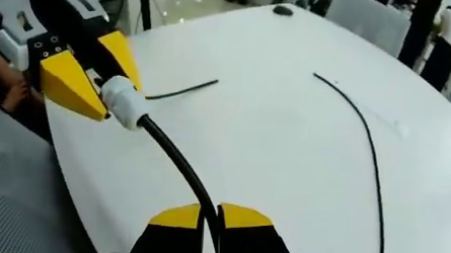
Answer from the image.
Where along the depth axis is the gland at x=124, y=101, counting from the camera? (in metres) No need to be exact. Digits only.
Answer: 0.11
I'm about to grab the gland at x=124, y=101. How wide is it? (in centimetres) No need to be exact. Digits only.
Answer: 2
